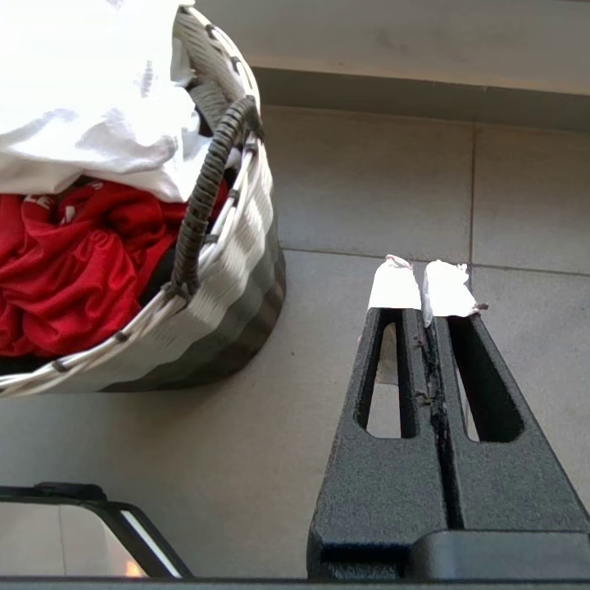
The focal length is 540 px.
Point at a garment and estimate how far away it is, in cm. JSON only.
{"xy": [27, 267], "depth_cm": 33.7}
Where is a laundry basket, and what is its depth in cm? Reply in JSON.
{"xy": [194, 334], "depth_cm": 43.6}
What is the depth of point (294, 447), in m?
0.657
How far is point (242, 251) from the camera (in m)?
0.421
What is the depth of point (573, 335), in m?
0.709
